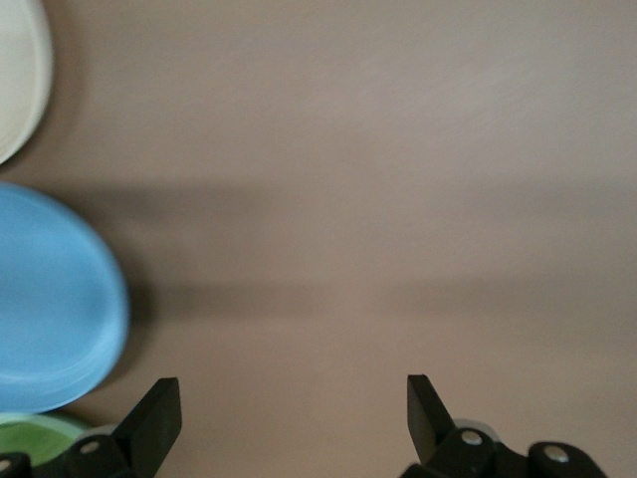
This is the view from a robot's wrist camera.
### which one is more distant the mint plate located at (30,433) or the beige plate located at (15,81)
Farther: the mint plate

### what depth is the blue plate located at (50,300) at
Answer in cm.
Its depth is about 32 centimeters.

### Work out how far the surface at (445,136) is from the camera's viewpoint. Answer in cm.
That's 31 centimeters.

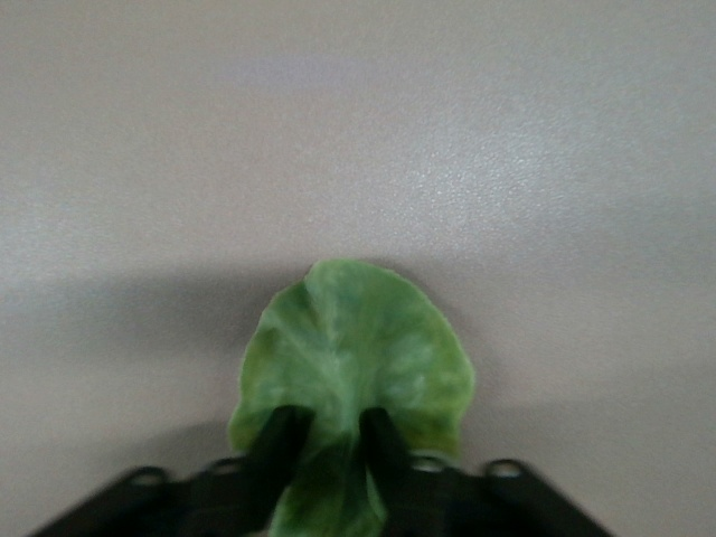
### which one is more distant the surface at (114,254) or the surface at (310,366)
Farther: the surface at (114,254)

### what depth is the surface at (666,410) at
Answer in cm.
Its depth is about 14 centimeters.

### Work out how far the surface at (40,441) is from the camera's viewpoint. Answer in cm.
That's 16 centimeters.

